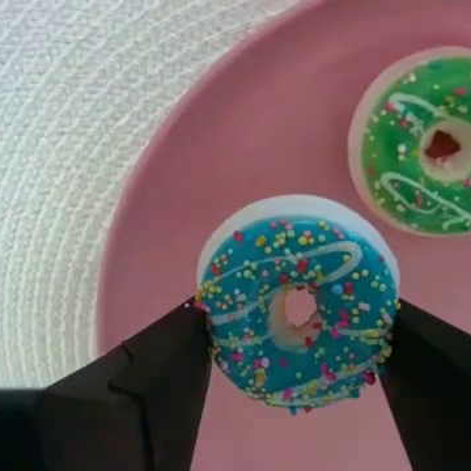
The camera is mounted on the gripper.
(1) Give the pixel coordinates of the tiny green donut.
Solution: <446, 141>
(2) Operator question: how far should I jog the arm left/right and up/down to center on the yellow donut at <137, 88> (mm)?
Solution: No yellow donut in view
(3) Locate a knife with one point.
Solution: Can't see any knife
